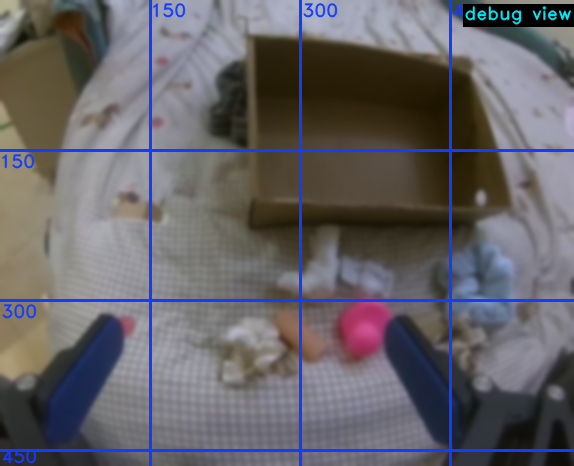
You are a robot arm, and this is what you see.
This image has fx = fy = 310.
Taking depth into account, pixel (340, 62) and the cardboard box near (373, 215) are 7.2 in apart.
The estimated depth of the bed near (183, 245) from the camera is 11.4 in.
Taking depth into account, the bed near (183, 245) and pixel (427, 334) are 9.9 in apart.
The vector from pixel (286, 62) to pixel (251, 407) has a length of 13.4 in.
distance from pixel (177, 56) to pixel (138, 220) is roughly 15.4 in
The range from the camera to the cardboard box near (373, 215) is 10.9 in.
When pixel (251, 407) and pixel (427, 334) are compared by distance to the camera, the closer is pixel (251, 407).
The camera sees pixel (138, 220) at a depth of 11.8 in.
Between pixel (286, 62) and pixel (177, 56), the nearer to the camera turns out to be pixel (286, 62).
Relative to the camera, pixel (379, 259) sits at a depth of 12.1 in.
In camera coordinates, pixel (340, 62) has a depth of 12.3 in.
